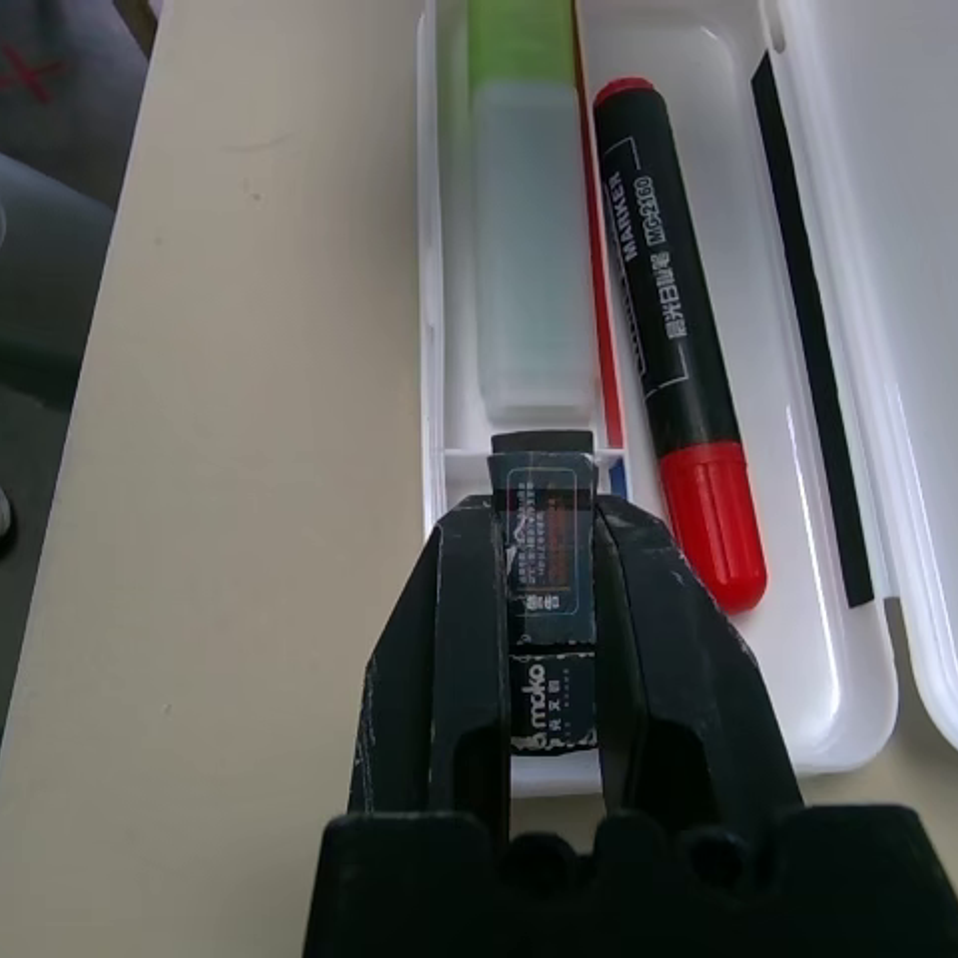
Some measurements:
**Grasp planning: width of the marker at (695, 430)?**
It's about 0.7 in across.

